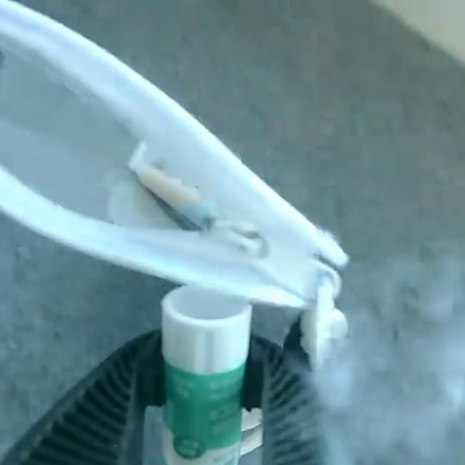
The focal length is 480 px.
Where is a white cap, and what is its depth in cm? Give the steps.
Position in the image: (205, 322)
Opposite edges: (163, 330), (249, 330)
Span in pixels = 249 - 163 = 86 px
Actual span: about 2.1 cm
Distance from the camera = focal length * actual span / span in pixels = 480 * 2.1 / 86 = 11.7 cm
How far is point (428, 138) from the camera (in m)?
0.374
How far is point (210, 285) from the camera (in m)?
0.125
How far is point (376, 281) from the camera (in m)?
0.306
